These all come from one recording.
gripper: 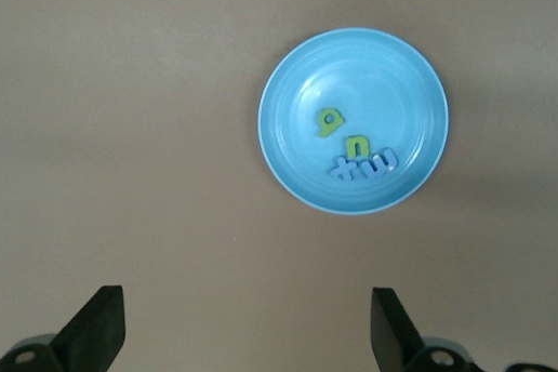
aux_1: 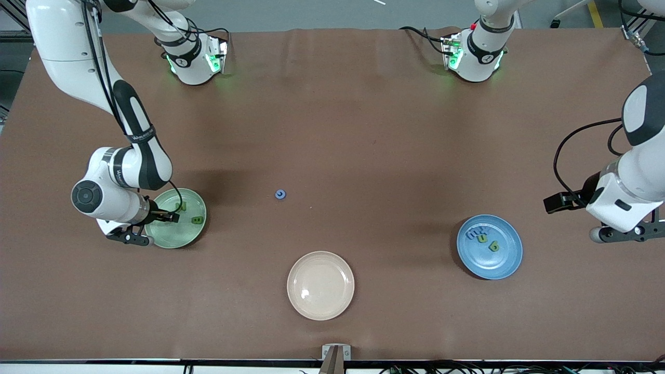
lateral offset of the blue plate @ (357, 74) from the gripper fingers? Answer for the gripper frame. right: 3.9 inches
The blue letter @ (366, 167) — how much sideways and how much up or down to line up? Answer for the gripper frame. right: 4.4 inches / up: 0.8 inches
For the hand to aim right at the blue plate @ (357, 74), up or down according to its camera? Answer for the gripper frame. up
